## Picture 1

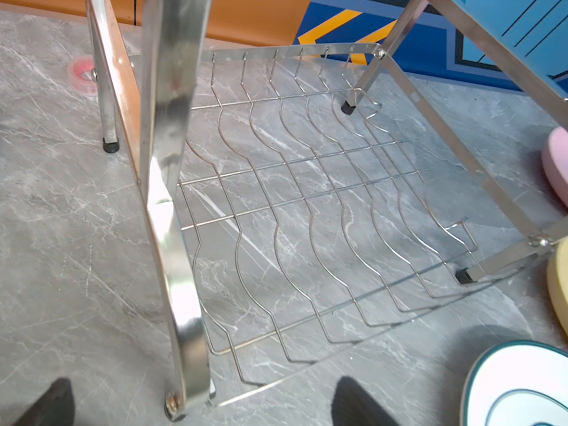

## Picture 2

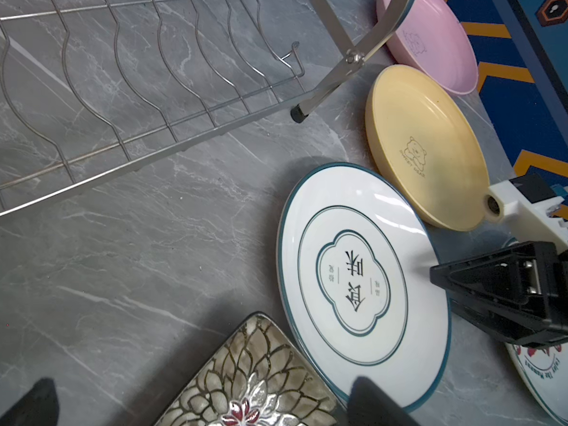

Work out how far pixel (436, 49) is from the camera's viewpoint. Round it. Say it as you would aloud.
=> fifty-eight centimetres
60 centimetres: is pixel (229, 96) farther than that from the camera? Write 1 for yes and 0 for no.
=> 0
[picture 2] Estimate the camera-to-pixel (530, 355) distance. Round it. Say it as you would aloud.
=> forty-five centimetres
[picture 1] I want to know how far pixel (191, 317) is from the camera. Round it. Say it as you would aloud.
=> eleven centimetres
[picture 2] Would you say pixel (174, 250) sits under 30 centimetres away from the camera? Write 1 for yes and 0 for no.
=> 1
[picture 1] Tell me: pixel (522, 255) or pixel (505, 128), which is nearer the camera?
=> pixel (522, 255)
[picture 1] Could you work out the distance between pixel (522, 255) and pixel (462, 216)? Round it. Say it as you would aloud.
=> eleven centimetres
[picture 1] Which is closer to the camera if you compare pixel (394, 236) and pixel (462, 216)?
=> pixel (394, 236)
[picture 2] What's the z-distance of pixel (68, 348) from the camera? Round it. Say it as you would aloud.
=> seventeen centimetres
